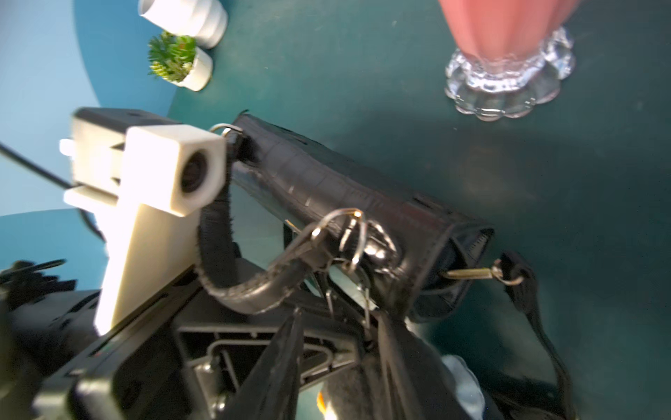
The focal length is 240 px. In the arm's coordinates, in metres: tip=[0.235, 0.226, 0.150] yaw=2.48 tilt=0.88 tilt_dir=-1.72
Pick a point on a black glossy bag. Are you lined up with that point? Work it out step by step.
Black glossy bag: pixel (345, 189)
Going straight down, the gripper lands at: (365, 332)
Gap right in the image ≈ -0.008 m
Gap up in the image ≈ 0.066 m
Image right, in the arm's axes = (cos(yaw), sin(yaw)) = (cos(2.48), sin(2.48)) = (-0.789, 0.614)
Image up, in the arm's axes = (-sin(yaw), cos(yaw)) = (-0.614, -0.789)
Move = gap right × image right + gap up × image up = -0.008 × (-0.789, 0.614) + 0.066 × (-0.614, -0.789) = (-0.034, -0.057) m
New position = tip + move = (0.235, 0.226) + (-0.034, -0.057) = (0.201, 0.169) m
Length of the move = √((-0.034)² + (-0.057)²) = 0.066 m
Lined up (within 0.02 m)? 0.066 ≥ 0.02, so no
